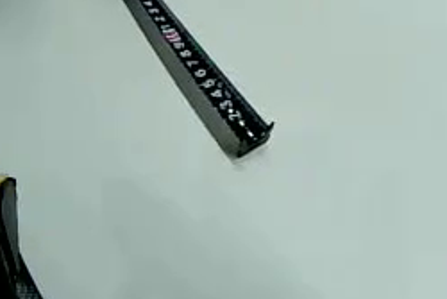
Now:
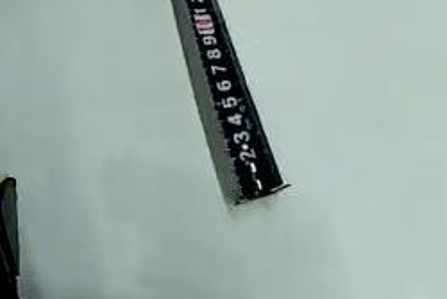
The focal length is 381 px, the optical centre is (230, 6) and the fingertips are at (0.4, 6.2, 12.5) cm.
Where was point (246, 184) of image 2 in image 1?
[242, 135]
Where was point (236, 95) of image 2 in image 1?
[212, 77]
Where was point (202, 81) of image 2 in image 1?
[182, 72]
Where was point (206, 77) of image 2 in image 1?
[185, 69]
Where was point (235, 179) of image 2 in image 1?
[232, 135]
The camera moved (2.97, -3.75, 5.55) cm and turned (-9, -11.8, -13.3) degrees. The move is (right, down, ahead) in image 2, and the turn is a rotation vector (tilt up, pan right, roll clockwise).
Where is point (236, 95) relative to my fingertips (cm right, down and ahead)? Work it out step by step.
In image 1: (212, 77)
Lens distortion: small
With the camera's turn undone = (212, 77) rotated by (9, 11.8, 13.3) degrees = (281, 20)
Parallax in y = 20 − 95 = -75 px
Pixels from centre = 20 − 6 = 14 px
Depth = (focal length × move down − pixels from centre × move ahead) / parallax = (381 × (-3.75) − 14 × 5.55) / (-75) = (-1428.75 − 77.7) / (-75) = -1506.45 / (-75) = 20.1 cm
Right of the camera = (x − centre x) × depth / focal length = (236 − 230) × 20.1 / 381 = 0.3 cm
Down from the camera = (y − centre y) × depth / focal length = (95 − 6) × 20.1 / 381 = 4.7 cm
From the fingertips = (right, down, depth) − fingertips = (0.3, 4.7, 20.1) − (0.4, 6.2, 12.5) = (-0.1, -1.5, 7.6) cm
Between the fingers? no
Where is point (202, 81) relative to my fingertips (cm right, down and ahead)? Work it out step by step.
In image 1: (182, 72)
Lens distortion: small
With the camera's turn undone = (182, 72) rotated by (9, 11.8, 13.3) degrees = (254, 8)
Parallax in y = 8 − 81 = -73 px
Pixels from centre = 8 − 6 = 2 px
Depth = (focal length × move down − pixels from centre × move ahead) / parallax = (381 × (-3.75) − 2 × 5.55) / (-73) = (-1428.75 − 11.1) / (-73) = -1439.85 / (-73) = 19.7 cm
Right of the camera = (x − centre x) × depth / focal length = (202 − 230) × 19.7 / 381 = -1.4 cm
Down from the camera = (y − centre y) × depth / focal length = (81 − 6) × 19.7 / 381 = 3.9 cm
From the fingertips = (right, down, depth) − fingertips = (-1.4, 3.9, 19.7) − (0.4, 6.2, 12.5) = (-1.8, -2.3, 7.2) cm
Between the fingers? no
